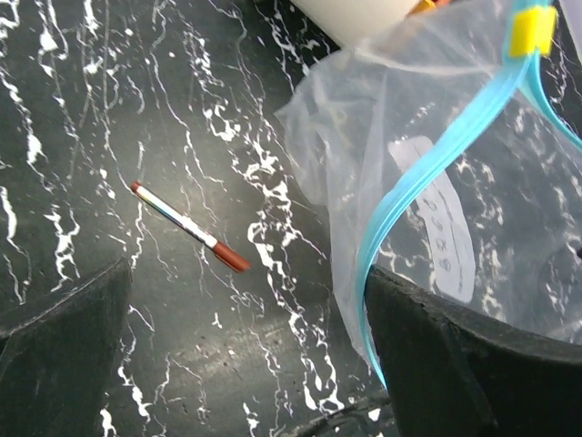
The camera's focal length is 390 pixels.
Pixel (561,254) is at a depth of 542 millimetres.
The depth of pixel (26,319) is 85 millimetres.
From the lens, pixel (297,25) is about 459 millimetres away.
Pixel (449,409) lies at roughly 88 millimetres from the camera.
Between pixel (41,323) and pixel (115,219), the one that lies farther from the camera is pixel (115,219).
Along the camera's viewing axis, pixel (164,260) is 378 millimetres out.
